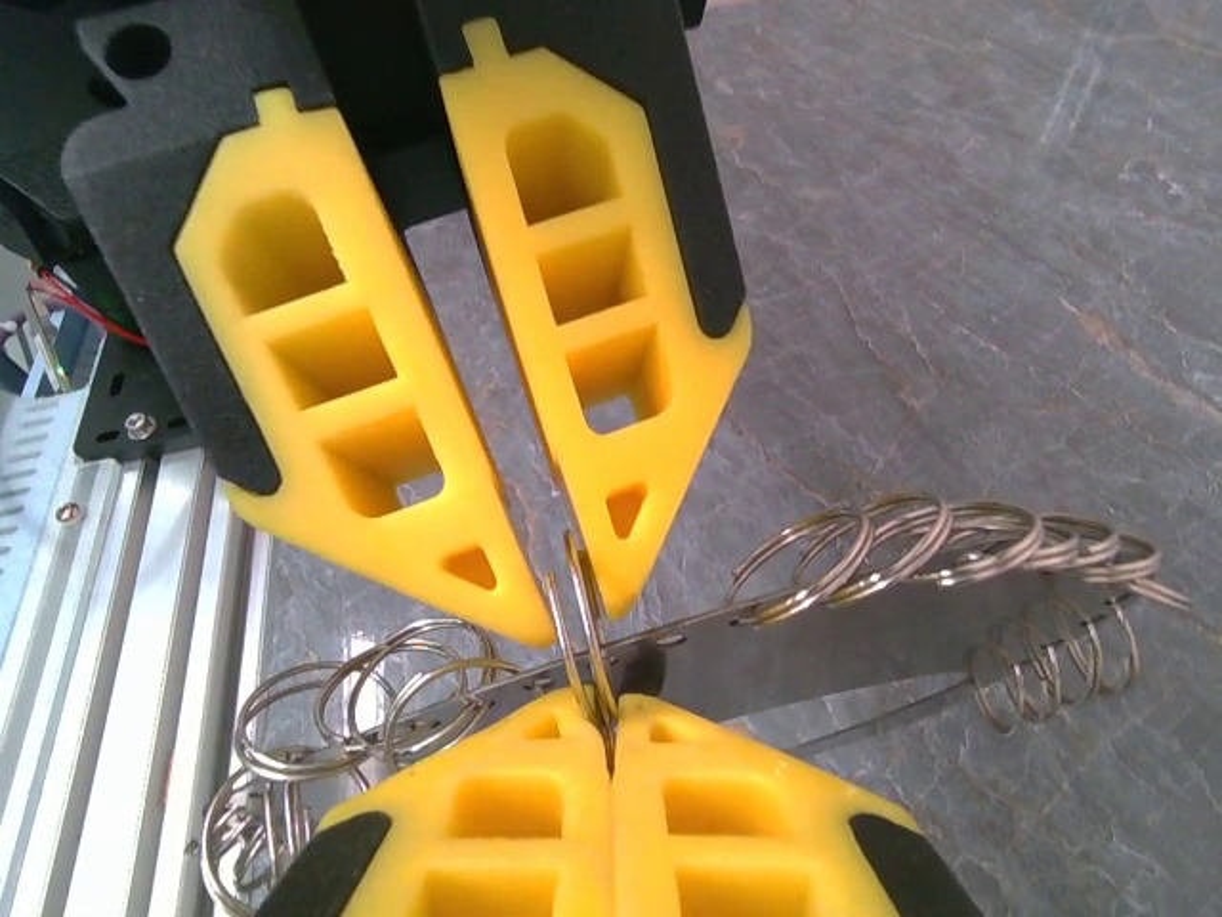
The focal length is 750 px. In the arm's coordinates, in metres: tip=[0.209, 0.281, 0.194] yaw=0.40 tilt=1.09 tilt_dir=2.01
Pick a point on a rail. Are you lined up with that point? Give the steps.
Rail: pixel (115, 631)
Where the gripper would land, going straight down: (668, 897)
Gap right in the image ~ -0.229 m
Gap up in the image ~ 0.099 m
Image right, in the arm's axes = (cos(yaw), sin(yaw)) = (cos(0.40), sin(0.40)) = (0.921, 0.389)
Image up, in the arm's axes = (-sin(yaw), cos(yaw)) = (-0.389, 0.921)
Move = gap right * image right + gap up * image up = -0.229 * (0.921, 0.389) + 0.099 * (-0.389, 0.921) = (-0.249, 0.002) m
Target = tip + move = (0.209, 0.281) + (-0.249, 0.002) = (-0.040, 0.283) m
Distance to move = sqrt((-0.249)**2 + 0.002**2) = 0.249 m
Lined up (within 0.02 m)? 0.249 >= 0.02, so no
